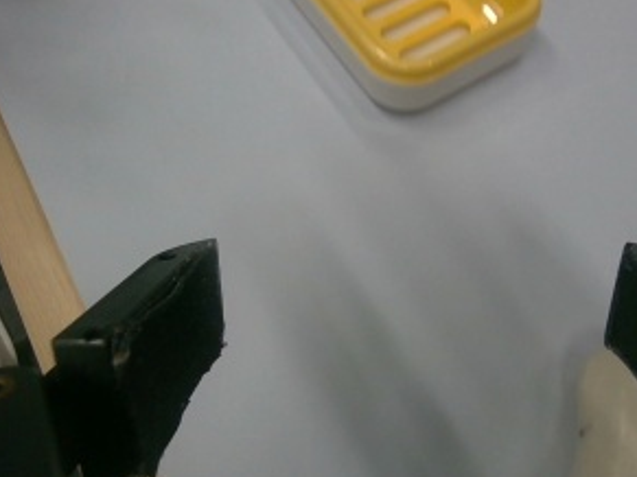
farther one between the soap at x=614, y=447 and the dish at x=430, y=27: the dish
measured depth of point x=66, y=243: 22.6 cm
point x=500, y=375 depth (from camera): 18.6 cm
